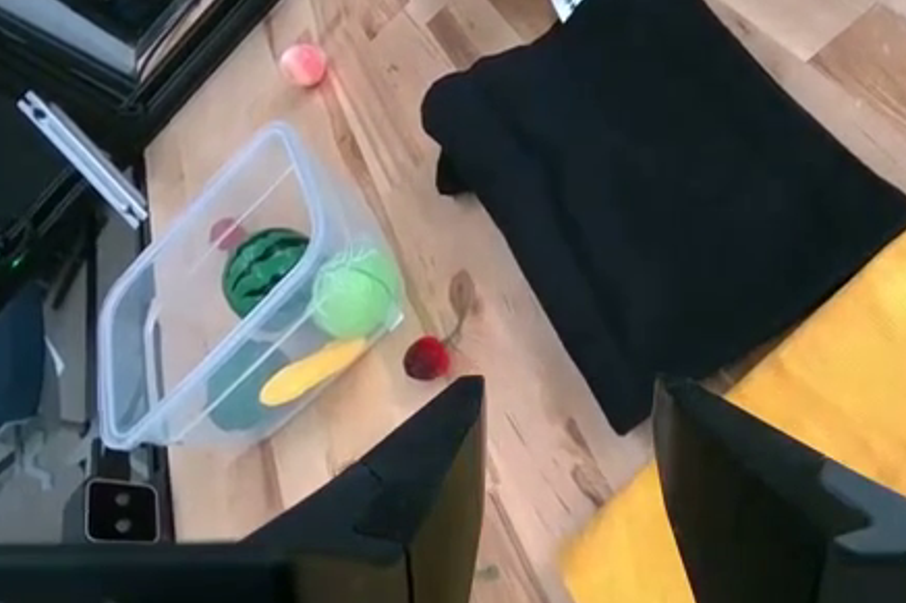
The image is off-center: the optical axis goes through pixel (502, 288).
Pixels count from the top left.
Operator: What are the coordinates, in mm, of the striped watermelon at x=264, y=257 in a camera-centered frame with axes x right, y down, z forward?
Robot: (-140, -16, 375)
